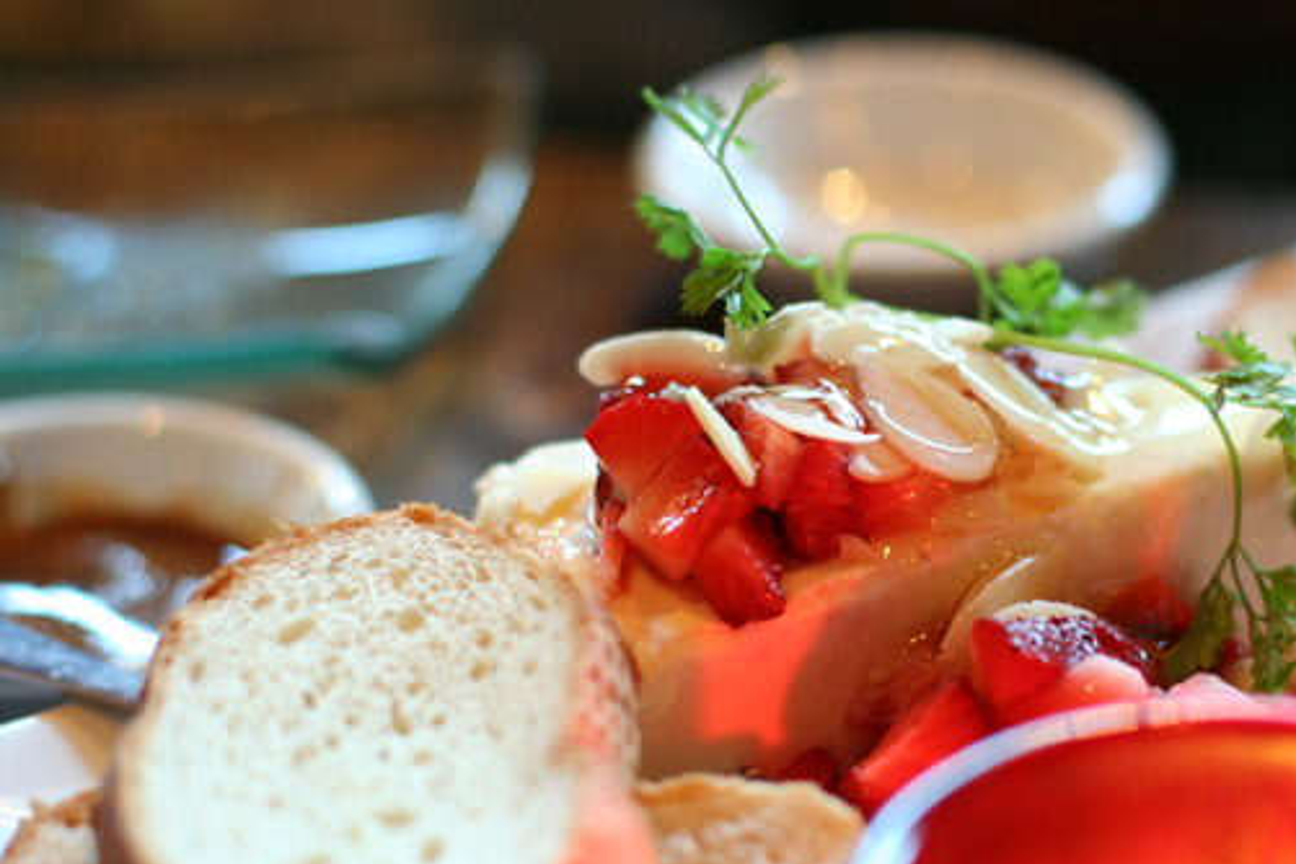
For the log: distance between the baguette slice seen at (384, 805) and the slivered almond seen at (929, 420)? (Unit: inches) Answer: 3.0
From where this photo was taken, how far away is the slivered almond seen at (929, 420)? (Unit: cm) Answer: 28.2
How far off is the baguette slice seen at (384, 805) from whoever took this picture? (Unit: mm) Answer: 247
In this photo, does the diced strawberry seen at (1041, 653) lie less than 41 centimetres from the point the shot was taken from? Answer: Yes.
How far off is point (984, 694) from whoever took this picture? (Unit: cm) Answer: 27.3
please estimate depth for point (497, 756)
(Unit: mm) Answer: 253
